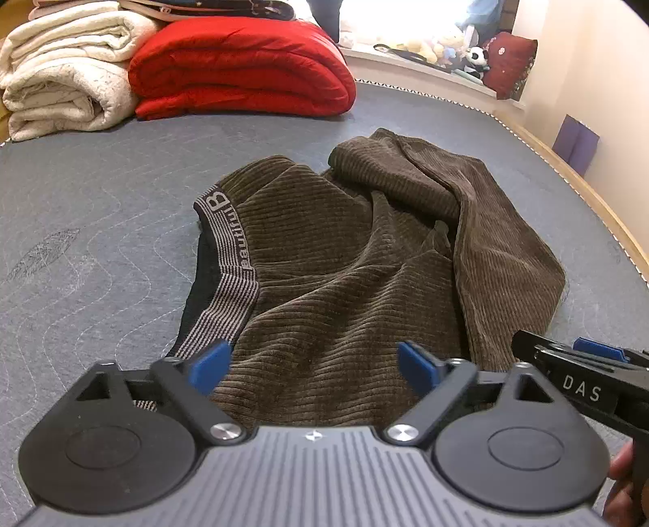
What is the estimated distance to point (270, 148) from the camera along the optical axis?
0.595 metres

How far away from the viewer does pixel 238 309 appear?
29.3 cm

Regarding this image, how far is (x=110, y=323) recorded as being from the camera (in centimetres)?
28.7

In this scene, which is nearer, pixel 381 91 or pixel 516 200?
pixel 516 200

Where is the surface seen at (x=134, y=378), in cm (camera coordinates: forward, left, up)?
(8.4, 5.9, -3.2)

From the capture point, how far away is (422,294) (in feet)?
1.118

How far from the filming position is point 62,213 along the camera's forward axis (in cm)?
39.8

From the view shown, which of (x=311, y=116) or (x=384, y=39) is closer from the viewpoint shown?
(x=311, y=116)

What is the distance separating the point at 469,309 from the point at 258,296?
9.30 inches

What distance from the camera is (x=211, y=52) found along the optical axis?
580 millimetres

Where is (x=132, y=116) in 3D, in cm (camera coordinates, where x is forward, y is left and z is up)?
(70.0, 55.1, 49.1)

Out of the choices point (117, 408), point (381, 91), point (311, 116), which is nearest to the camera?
point (117, 408)

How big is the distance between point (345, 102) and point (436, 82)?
0.813 m

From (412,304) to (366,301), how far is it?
0.172 feet

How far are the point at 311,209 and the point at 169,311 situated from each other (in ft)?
0.719

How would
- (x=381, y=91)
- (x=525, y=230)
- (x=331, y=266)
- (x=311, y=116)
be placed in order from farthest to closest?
(x=381, y=91) → (x=311, y=116) → (x=525, y=230) → (x=331, y=266)

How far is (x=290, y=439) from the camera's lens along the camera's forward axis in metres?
0.061

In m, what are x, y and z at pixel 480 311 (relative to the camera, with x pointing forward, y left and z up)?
(0.332, -0.198, -0.038)

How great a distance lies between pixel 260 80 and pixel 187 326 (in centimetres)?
68.0

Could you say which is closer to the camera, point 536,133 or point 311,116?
point 311,116

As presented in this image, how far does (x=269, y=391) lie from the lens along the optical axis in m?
0.244

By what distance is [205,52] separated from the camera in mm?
576

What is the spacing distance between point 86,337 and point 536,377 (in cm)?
38.3
